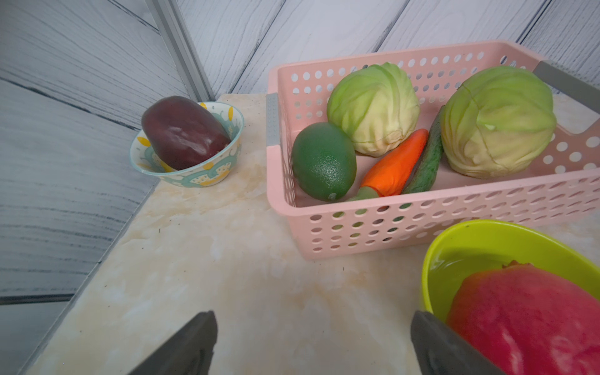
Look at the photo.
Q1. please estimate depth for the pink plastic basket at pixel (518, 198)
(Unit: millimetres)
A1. About 136 mm from the camera.

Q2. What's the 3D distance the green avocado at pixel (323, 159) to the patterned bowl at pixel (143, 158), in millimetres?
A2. I get 181 mm.

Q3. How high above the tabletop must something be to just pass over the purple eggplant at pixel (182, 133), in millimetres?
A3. It reaches 79 mm.

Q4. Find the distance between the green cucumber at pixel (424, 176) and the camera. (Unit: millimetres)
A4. Depth: 208 mm.

